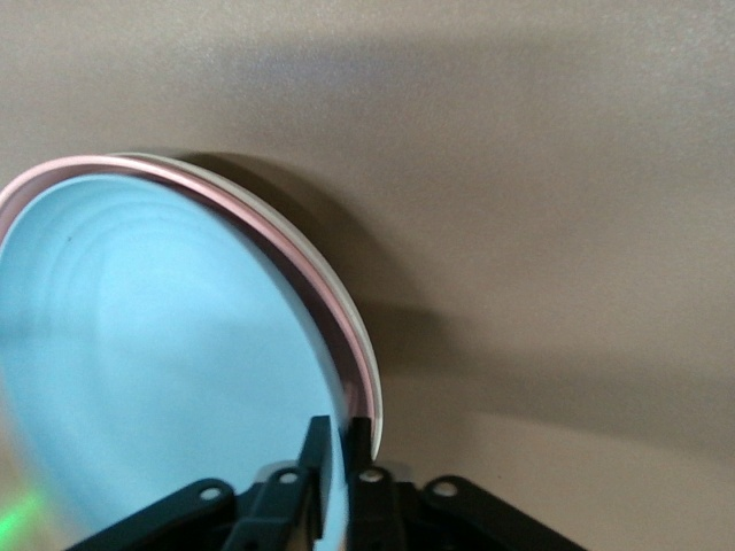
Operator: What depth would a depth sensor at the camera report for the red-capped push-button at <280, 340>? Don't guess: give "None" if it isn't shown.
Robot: None
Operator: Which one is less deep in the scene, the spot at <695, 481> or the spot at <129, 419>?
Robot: The spot at <695, 481>
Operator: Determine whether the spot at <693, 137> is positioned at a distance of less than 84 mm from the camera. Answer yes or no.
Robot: No
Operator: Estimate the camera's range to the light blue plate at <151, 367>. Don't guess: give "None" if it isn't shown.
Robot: About 202 mm
